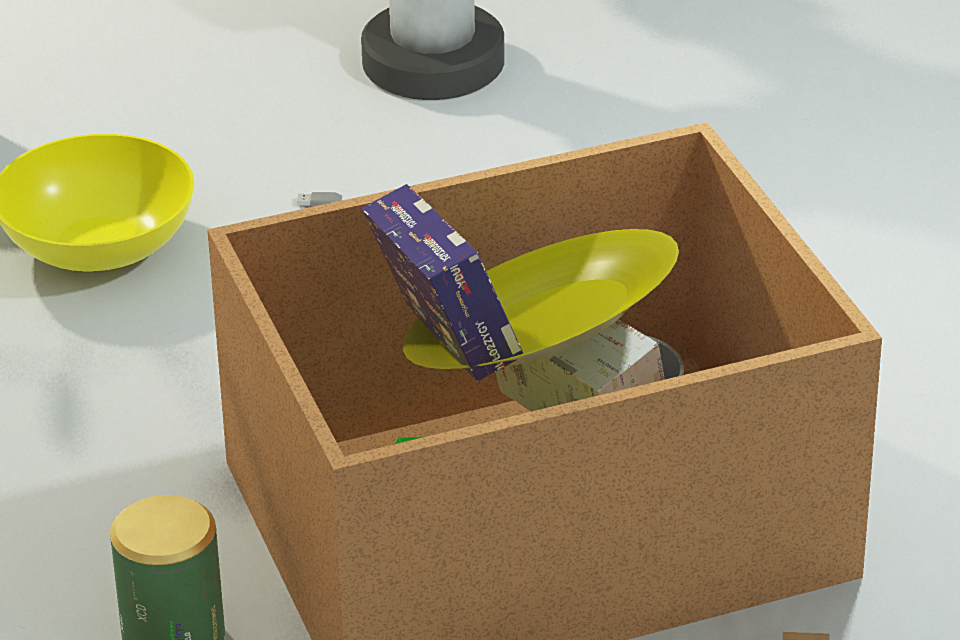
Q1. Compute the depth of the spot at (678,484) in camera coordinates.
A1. 2.09 meters.

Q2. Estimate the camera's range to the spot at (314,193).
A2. 2.62 meters.

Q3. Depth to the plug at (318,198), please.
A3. 2.61 meters.

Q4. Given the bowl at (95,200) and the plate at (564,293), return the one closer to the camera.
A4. The plate.

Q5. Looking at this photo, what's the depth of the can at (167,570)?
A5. 2.07 meters.

